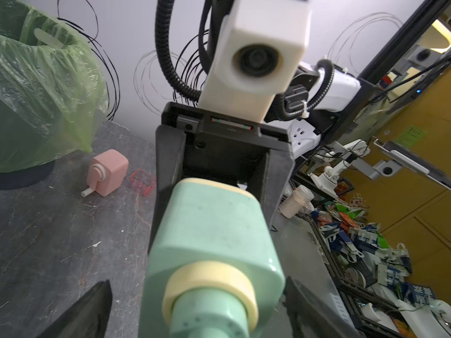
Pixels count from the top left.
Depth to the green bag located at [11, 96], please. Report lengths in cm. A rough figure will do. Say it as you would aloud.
Twenty-three centimetres.
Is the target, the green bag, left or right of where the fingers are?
Left.
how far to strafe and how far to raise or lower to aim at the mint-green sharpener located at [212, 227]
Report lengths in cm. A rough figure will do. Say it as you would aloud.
One centimetre to the right; three centimetres up.
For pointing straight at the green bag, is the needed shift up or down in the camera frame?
Up.
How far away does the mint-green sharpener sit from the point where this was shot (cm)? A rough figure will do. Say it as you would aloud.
Eight centimetres.
